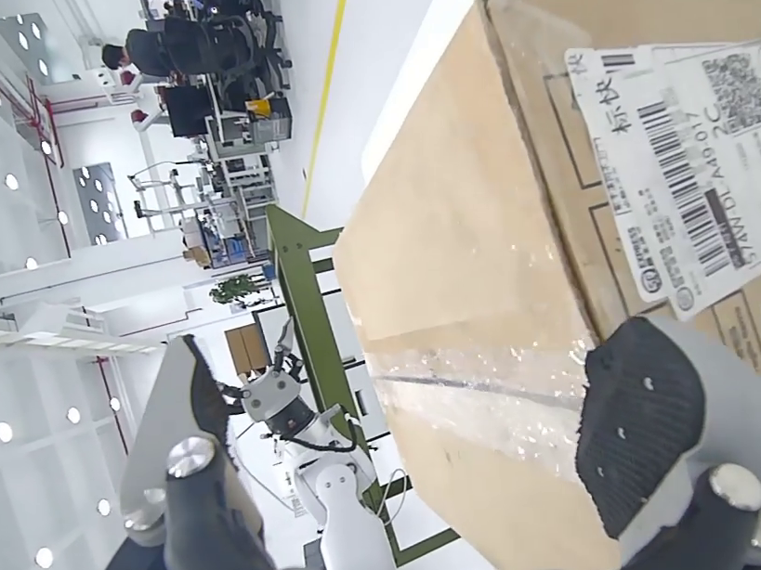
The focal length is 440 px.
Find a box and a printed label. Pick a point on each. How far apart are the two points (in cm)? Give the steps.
Box: pixel (484, 260), depth ≈ 15.7 cm
Printed label: pixel (720, 155), depth ≈ 13.7 cm
Gap in the image plane ≈ 8.2 cm
Depth gap = 15.7 - 13.7 = 2.0 cm
Total distance = √(gap in the image plane² + depth gap²) = √(8.2² + 2.0²) = 8.4 cm
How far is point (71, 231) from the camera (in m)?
5.89
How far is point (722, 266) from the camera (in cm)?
13.3
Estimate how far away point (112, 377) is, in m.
6.78
